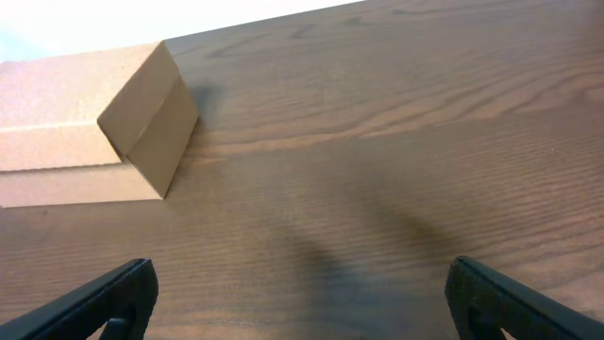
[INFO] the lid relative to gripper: 18.1 centimeters left; 1.9 centimeters up; 17.8 centimeters forward
